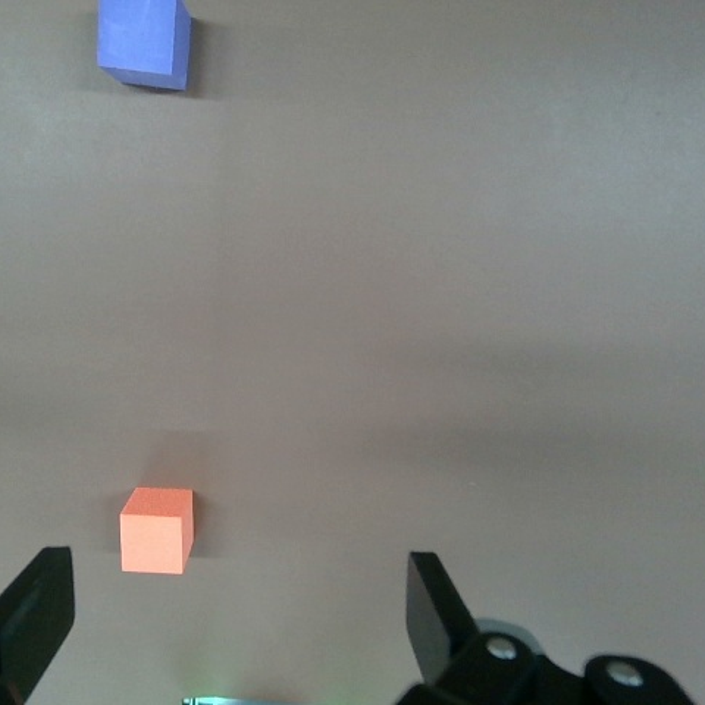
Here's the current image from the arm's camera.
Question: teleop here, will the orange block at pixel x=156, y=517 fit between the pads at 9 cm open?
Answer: Yes

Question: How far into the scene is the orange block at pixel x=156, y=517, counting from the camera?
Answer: 55.2 cm

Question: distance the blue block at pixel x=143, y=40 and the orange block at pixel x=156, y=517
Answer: 41.9 cm

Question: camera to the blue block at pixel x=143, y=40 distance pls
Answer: 44.0 cm

